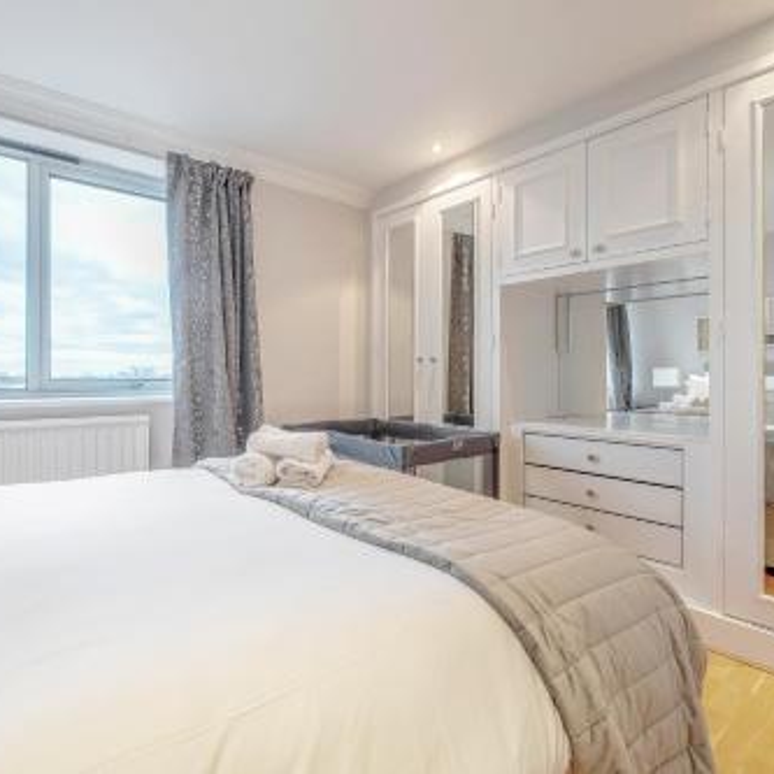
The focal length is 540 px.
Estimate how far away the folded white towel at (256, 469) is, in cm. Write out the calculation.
Endpoints: (231, 469), (276, 469)
True size ≈ 15.5 cm
Size in the image = 276 − 231 = 45 px
Depth = focal length × true size ÷ size in the image = 540 × 15.5 ÷ 45 = 186.0 cm
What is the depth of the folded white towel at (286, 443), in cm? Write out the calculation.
Endpoints: (247, 439), (328, 450)
True size ≈ 29.1 cm
Size in the image = √((328 − 247)² + (450 − 439)²) = 82 px
Depth = focal length × true size ÷ size in the image = 540 × 29.1 ÷ 82 = 191.6 cm
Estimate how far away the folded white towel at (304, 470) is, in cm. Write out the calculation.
Endpoints: (275, 475), (334, 463)
True size ≈ 19.5 cm
Size in the image = √((334 − 275)² + (475 − 463)²) = 60 px
Depth = focal length × true size ÷ size in the image = 540 × 19.5 ÷ 60 = 175.5 cm
